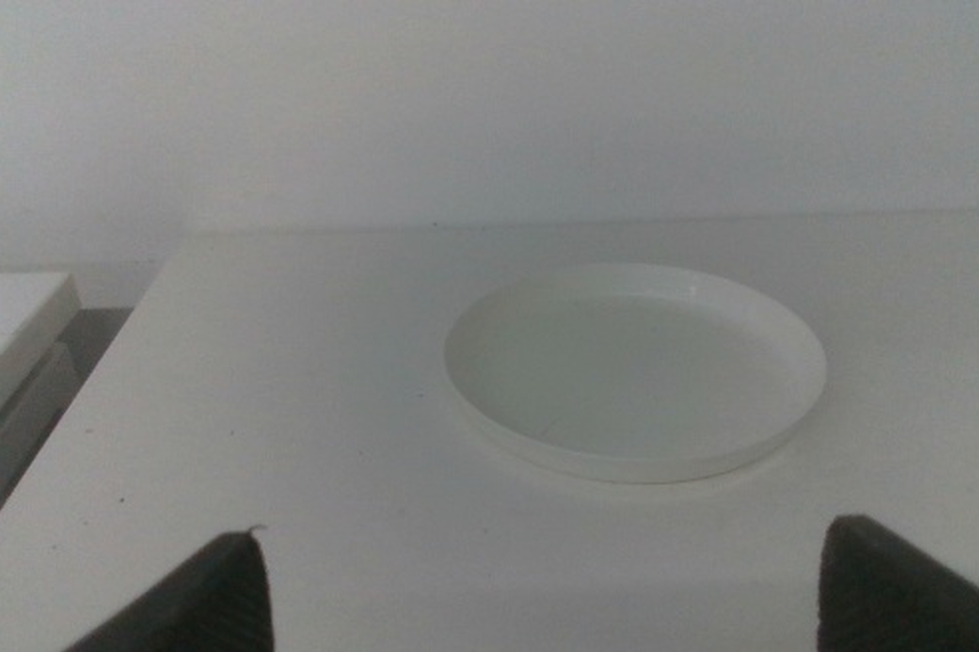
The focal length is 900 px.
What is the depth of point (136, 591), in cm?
33.7
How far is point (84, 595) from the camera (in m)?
0.336
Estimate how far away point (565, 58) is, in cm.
57.1
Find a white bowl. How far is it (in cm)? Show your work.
Position in the image: (639, 371)
Edges: (447, 372), (824, 372)
Size in pixels = 824 - 447 = 377 px
Actual size ≈ 17.9 cm
Distance from the camera = focal length × actual size / size in pixels = 900 × 17.9 / 377 = 42.7 cm
